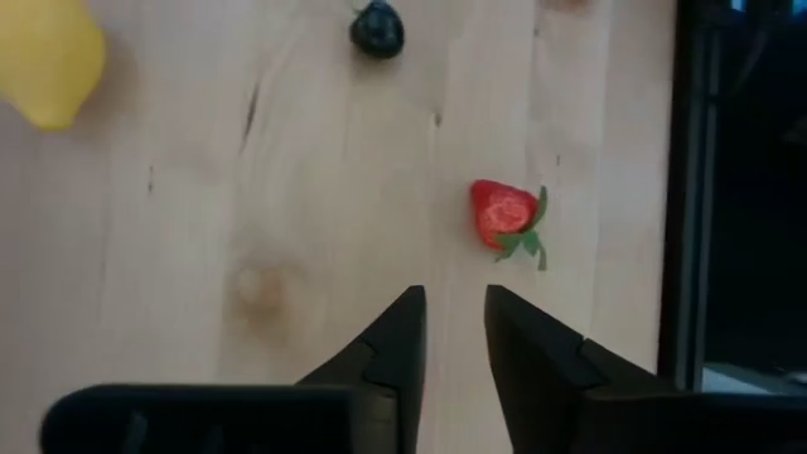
Is the lemon @ (52,35) situated farther than 20 cm from the tips of the gripper's fingers, straight-line?
(A) Yes (B) No
Answer: B
With the lemon @ (52,35) as the fixed target, is the red strawberry @ (508,209) moved down or up in the image?
(A) down (B) up
Answer: B
Using the lemon @ (52,35) as the anchor, say whether the red strawberry @ (508,209) is right or left of it in the image.
(A) left (B) right
Answer: B
